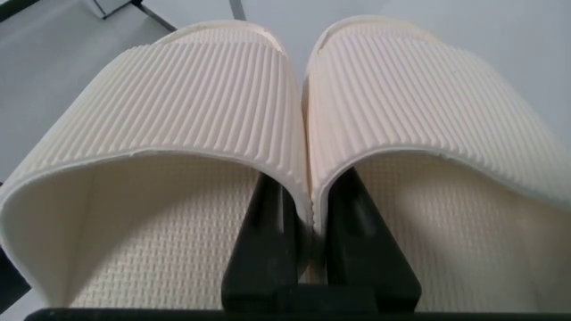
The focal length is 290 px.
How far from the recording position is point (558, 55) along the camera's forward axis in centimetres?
36.4

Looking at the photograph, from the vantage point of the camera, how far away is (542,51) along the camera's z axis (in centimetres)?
37.2

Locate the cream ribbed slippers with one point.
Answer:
(214, 106)
